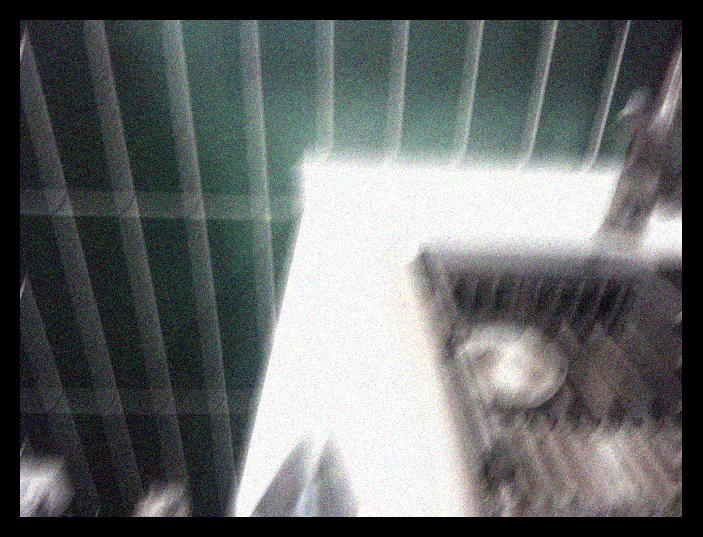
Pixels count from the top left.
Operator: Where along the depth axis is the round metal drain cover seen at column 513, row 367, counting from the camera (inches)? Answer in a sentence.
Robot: The round metal drain cover seen at column 513, row 367 sits about 14.9 in away.
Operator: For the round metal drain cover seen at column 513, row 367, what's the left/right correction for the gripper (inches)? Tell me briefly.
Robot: Estimate: 5.1 in to the right.
